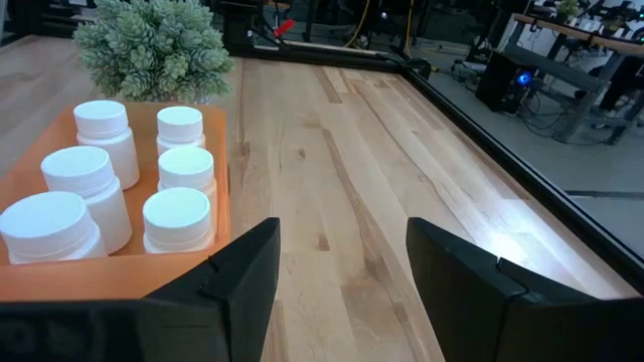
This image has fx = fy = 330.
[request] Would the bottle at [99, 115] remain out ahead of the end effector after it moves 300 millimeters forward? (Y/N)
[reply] N
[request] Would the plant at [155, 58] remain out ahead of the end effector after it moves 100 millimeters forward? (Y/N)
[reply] Y
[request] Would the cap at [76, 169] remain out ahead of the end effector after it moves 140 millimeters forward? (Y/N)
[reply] N
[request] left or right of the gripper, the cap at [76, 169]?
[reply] The cap at [76, 169]? left.
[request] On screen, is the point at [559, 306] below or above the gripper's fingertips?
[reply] The point at [559, 306] appears below the gripper's fingertips in the shot.
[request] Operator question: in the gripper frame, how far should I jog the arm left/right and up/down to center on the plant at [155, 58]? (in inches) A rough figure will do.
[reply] Move 7 inches to the left and 2 inches up.
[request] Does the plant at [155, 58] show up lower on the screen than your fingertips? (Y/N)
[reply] N.
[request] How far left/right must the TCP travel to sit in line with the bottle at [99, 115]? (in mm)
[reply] Approximately 185 millimeters to the left.
